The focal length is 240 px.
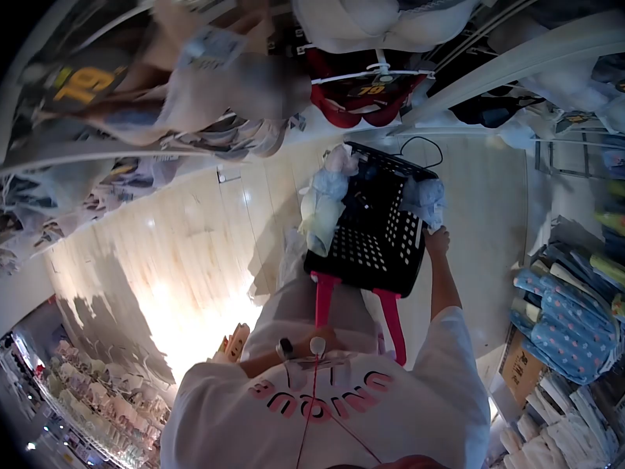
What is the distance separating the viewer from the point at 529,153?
1009 millimetres

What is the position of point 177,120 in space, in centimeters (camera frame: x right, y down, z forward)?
(-15.6, -12.9, 22.0)

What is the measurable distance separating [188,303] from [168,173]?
124.6 cm

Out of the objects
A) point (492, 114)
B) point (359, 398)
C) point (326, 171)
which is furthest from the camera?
point (326, 171)

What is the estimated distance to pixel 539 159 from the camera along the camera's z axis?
92.4cm

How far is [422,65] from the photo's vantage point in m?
0.472

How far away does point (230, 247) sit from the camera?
4.557 feet

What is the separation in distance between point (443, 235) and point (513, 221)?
113.3cm

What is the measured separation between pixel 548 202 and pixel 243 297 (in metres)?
2.176

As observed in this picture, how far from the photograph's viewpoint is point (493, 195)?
122.0cm

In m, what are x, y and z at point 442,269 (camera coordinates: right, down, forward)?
(0.319, 0.086, 0.526)

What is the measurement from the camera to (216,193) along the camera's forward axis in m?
1.302

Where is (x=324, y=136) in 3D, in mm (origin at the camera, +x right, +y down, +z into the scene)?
(41, -375, 866)

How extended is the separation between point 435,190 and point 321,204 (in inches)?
15.92

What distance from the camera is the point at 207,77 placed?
19.1 centimetres

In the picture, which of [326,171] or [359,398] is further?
[326,171]

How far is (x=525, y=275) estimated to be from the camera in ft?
3.522

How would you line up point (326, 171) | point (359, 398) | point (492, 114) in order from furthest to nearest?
1. point (326, 171)
2. point (492, 114)
3. point (359, 398)

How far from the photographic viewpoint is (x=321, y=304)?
0.626 meters

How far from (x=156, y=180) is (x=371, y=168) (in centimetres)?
95.4

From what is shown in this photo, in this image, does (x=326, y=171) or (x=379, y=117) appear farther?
(x=326, y=171)

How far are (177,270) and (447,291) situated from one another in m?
1.576
